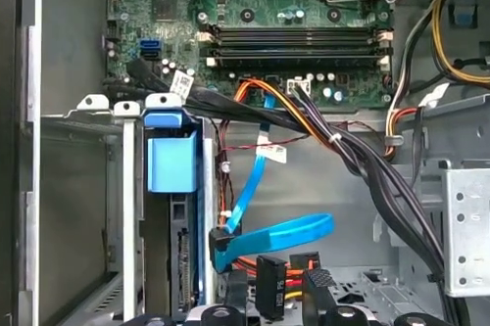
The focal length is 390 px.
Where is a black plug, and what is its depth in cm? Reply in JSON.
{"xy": [272, 285], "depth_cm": 16.2}
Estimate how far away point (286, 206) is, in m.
0.35
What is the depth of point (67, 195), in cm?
25.9
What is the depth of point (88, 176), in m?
0.30
